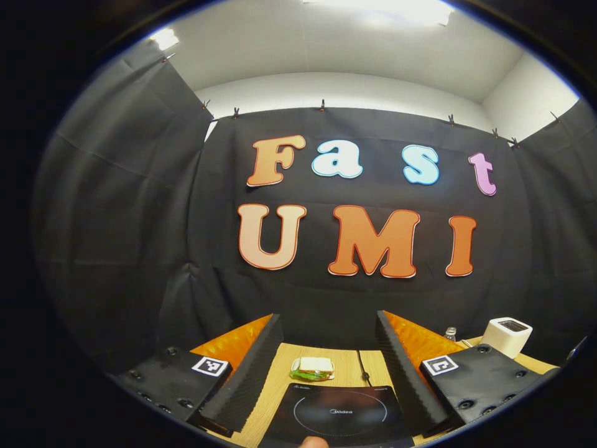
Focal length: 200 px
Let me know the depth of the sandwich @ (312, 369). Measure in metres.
0.466 m
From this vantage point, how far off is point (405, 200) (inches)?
28.4 in
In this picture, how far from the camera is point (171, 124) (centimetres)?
76.2 cm
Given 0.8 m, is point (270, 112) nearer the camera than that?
nope
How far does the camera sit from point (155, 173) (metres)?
0.706 m
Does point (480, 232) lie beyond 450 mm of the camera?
yep
